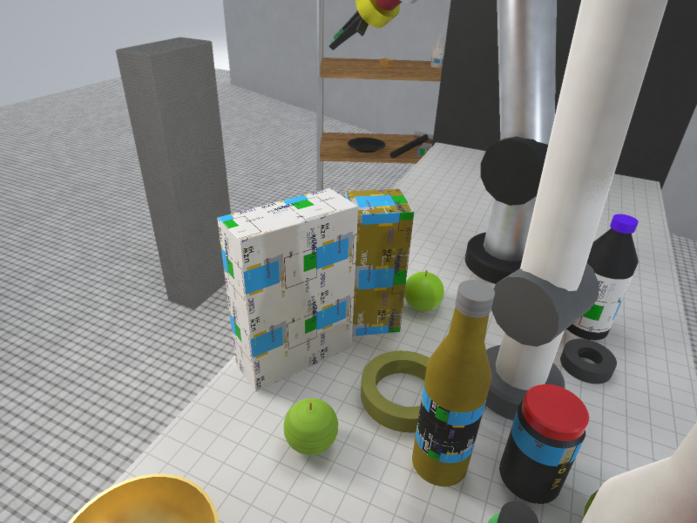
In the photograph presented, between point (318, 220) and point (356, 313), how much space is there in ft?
0.614

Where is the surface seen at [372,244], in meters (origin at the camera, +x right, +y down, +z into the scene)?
(0.030, -0.021, 0.619)

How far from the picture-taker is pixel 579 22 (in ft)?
1.309

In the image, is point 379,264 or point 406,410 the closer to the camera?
point 406,410

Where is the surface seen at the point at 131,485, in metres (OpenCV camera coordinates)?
(-0.199, 0.206, 0.451)

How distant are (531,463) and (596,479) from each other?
11.4cm

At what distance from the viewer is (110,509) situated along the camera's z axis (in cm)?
44.5

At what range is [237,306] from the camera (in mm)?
564

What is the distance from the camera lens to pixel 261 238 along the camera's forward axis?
19.79 inches

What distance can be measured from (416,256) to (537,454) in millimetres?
470

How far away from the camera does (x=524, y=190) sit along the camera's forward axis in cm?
72.4

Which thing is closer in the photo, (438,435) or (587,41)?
(587,41)

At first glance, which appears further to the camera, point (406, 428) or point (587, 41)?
point (406, 428)

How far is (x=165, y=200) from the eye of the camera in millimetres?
1746

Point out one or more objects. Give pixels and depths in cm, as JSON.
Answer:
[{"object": "jar", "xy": [543, 443], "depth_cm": 44.7}, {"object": "bottle", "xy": [455, 390], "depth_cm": 43.5}, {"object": "box", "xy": [290, 283], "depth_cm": 55.6}]

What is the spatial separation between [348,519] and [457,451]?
4.92 inches

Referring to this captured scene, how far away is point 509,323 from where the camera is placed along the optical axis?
21.10 inches

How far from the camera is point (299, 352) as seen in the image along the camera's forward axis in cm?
62.0
